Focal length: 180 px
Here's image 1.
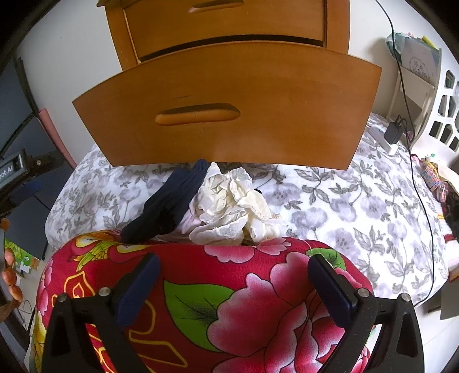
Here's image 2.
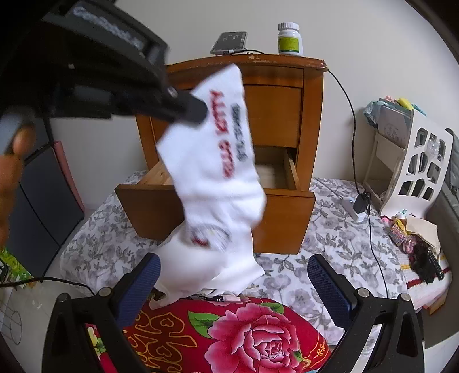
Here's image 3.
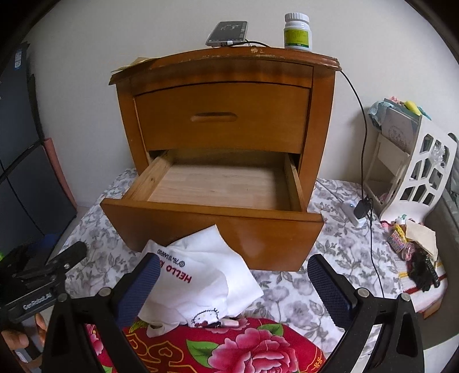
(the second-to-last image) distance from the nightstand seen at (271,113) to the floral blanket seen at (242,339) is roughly 16.6 inches
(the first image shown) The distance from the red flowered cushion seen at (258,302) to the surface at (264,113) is 6.4 inches.
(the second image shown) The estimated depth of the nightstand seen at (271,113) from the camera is 14.6 inches.
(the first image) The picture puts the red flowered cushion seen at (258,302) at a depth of 3.4 inches.
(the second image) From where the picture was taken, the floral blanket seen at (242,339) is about 6.3 inches away.
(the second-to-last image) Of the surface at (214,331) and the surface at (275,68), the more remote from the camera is the surface at (275,68).
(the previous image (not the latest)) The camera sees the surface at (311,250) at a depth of 17.9 inches.
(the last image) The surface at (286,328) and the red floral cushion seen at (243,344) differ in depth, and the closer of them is the red floral cushion seen at (243,344).
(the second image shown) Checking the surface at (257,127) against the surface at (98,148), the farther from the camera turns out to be the surface at (98,148).
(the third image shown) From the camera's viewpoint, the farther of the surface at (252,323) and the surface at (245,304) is the surface at (245,304).
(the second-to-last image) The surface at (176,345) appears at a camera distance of 5.8 inches.
